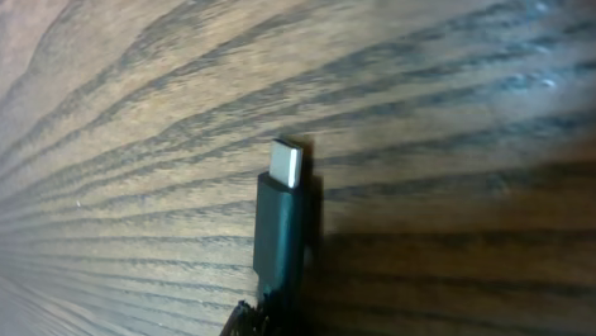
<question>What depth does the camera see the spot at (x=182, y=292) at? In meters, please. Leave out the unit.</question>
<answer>0.122</answer>
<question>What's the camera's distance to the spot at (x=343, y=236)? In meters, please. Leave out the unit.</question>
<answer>0.079</answer>
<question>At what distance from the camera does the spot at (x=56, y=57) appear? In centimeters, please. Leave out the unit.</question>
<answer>11.5</answer>
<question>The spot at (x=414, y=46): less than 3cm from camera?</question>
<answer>no</answer>
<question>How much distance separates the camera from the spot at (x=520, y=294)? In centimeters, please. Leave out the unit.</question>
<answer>6.4</answer>
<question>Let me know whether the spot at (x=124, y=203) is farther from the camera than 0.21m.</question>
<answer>no</answer>
